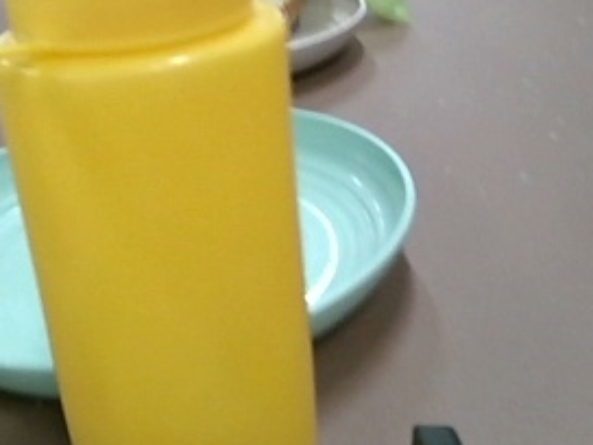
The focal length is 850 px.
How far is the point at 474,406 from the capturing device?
0.815ft

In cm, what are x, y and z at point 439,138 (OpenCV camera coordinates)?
(6.9, -4.2, 41.6)

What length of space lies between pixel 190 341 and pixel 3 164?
0.874 ft

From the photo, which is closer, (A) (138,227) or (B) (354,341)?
(A) (138,227)

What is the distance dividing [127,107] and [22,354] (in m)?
0.18

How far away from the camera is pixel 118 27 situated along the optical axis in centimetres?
11.0

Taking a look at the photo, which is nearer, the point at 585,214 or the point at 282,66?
the point at 282,66

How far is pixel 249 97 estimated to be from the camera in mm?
121

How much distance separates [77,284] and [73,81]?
34mm

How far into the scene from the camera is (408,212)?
0.29 metres

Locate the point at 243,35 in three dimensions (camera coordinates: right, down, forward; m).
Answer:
(-0.008, -0.027, 0.119)

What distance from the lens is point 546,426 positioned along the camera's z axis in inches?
9.44

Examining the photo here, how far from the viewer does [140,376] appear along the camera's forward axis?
0.441 ft

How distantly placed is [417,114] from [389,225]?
14.9 centimetres

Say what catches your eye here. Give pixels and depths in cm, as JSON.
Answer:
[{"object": "upright yellow squeeze bottle", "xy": [158, 271], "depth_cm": 12.5}, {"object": "mint-green plate", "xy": [354, 206], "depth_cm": 33.5}]

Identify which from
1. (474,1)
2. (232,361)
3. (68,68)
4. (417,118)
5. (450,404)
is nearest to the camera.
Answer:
(68,68)

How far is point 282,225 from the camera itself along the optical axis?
0.14 meters

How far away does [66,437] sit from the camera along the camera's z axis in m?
0.25
